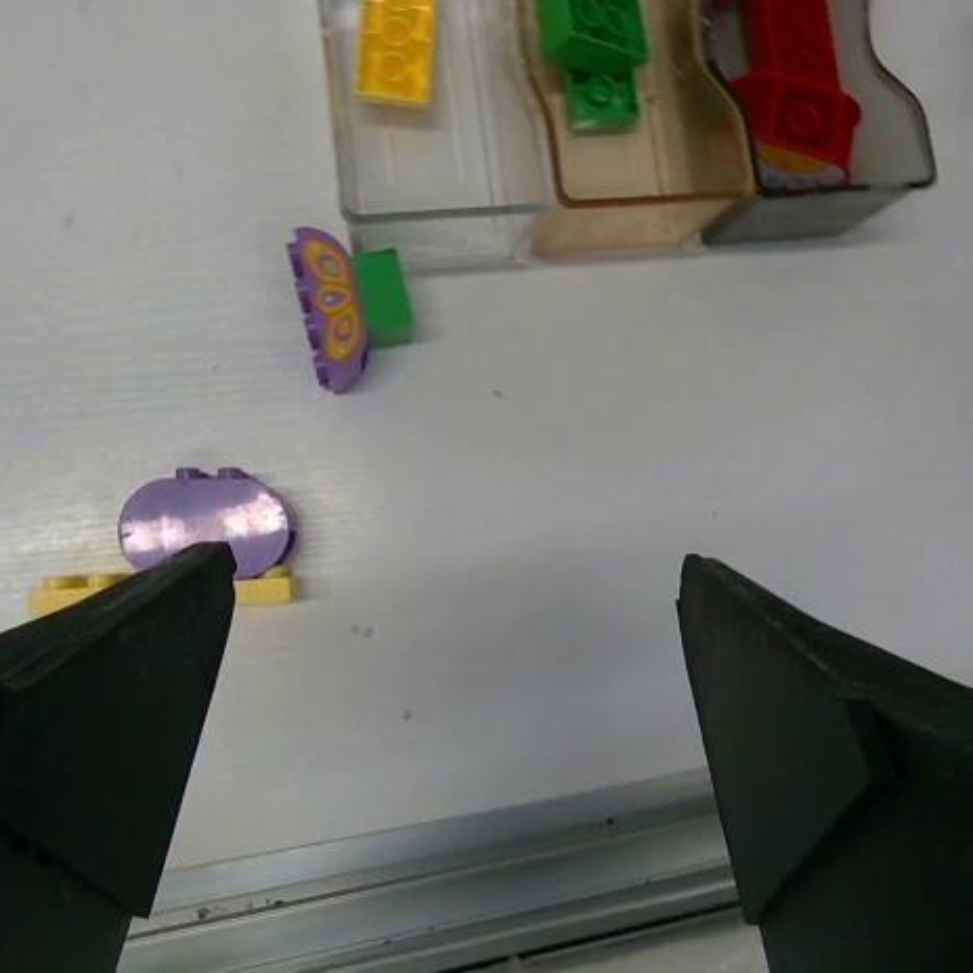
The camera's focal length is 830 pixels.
Someone wants to drag the yellow brick located at 395,30 to the tan bin green bricks. Do they drag it right or left in the picture?
A: right B: left

A

To get to the tan bin green bricks in this view, which way must the yellow plate located at 265,590 slide, left or right?
A: left B: right

B

The yellow plate located at 265,590 is the goal: which vertical direction on screen gets the tan bin green bricks there?
A: up B: down

B

If the gripper were moved 50 centimeters forward, would its fingertips stop short of the tan bin green bricks?
A: No B: Yes

A

